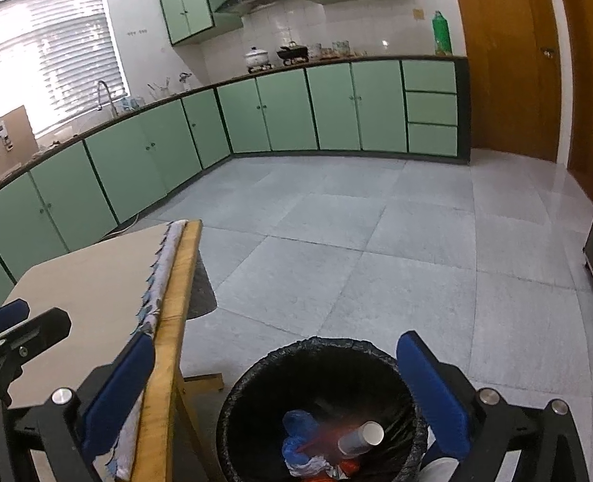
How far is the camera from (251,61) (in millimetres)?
2270

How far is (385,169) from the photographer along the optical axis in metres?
1.886

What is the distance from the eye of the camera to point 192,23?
83.32 inches

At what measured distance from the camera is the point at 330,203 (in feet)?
5.307

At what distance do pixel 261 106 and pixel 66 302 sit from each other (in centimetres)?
227.2

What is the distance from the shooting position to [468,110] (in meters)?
1.566

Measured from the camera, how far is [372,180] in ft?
5.844

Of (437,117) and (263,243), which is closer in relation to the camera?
(263,243)

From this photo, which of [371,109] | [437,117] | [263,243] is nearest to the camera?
[263,243]

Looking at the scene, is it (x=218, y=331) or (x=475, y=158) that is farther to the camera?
(x=475, y=158)

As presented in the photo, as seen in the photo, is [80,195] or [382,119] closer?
[80,195]

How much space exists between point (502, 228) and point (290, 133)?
1774 millimetres

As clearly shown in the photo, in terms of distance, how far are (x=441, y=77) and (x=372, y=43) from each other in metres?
0.818

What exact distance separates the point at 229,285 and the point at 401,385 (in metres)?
0.881

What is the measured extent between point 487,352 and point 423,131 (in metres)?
1.584

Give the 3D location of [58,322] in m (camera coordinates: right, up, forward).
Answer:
(-0.130, -0.043, 0.118)

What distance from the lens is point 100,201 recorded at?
1.655 meters

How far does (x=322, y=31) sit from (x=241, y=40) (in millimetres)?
880

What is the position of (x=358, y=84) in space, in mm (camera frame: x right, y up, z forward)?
(452, 1105, 1843)

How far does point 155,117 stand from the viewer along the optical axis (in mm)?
1920

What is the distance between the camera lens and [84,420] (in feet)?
0.186

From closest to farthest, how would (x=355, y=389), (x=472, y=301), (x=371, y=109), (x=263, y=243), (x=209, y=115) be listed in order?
(x=355, y=389), (x=472, y=301), (x=263, y=243), (x=371, y=109), (x=209, y=115)

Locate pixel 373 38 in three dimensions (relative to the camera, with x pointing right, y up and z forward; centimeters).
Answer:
(67.0, 169.0, 198.2)
